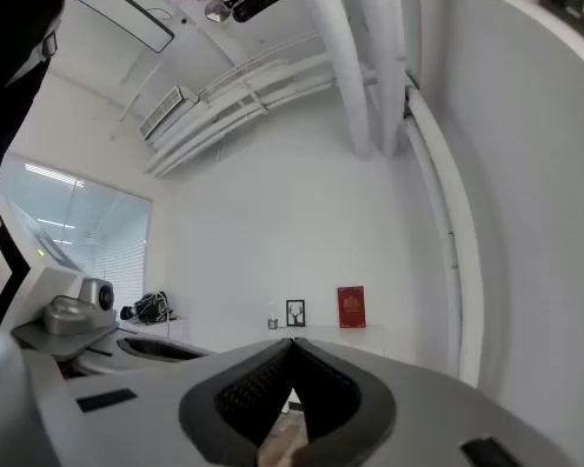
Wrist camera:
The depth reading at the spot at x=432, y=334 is 0.80 m.
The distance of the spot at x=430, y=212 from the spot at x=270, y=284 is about 1.26 m.
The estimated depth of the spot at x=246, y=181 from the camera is 1.74 m.
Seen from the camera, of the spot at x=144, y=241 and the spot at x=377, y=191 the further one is the spot at x=144, y=241.
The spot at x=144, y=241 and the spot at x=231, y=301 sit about 1.56 m from each other.
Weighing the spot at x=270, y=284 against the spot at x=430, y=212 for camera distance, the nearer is the spot at x=430, y=212.
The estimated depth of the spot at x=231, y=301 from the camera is 1.47 m.
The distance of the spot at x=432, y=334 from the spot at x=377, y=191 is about 1.02 m.
